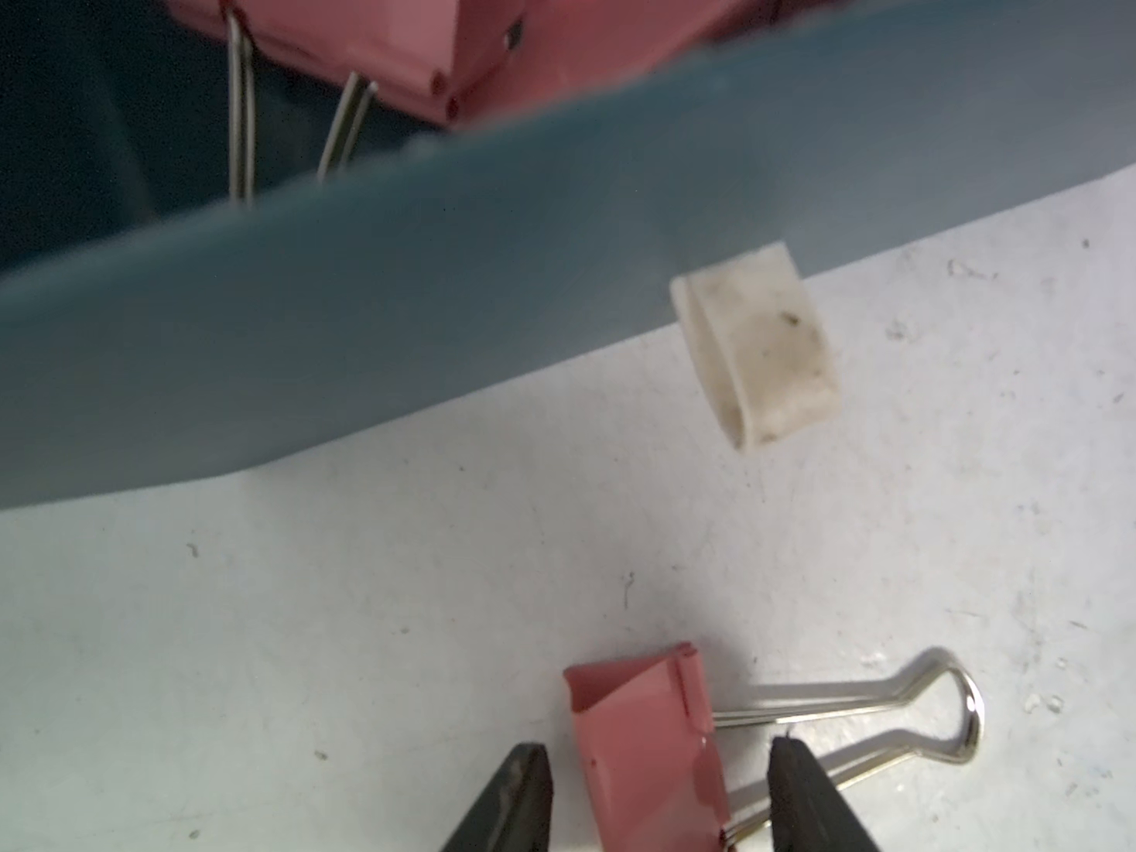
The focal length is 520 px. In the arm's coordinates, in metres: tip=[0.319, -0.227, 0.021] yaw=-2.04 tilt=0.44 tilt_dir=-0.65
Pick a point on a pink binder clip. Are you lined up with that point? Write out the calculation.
Pink binder clip: at (648, 805)
Where the gripper would land: (644, 761)
Offset right in the picture: about 0.001 m
Offset up in the picture: about -0.006 m
Picture right, in the arm's axes = (cos(yaw), sin(yaw)) = (cos(-2.04), sin(-2.04)) = (-0.452, -0.892)
Picture up, in the arm's axes = (-sin(yaw), cos(yaw)) = (0.892, -0.452)
Move = offset right * picture right + offset up * picture up = 0.001 * (-0.452, -0.892) + (-0.006) * (0.892, -0.452) = (-0.006, 0.002) m
Target = tip + move = (0.319, -0.227) + (-0.006, 0.002) = (0.313, -0.225) m
Length of the move = sqrt((-0.006)^2 + 0.002^2) = 0.006 m
Lined up (within 0.02 m)? 0.006 < 0.02, so yes
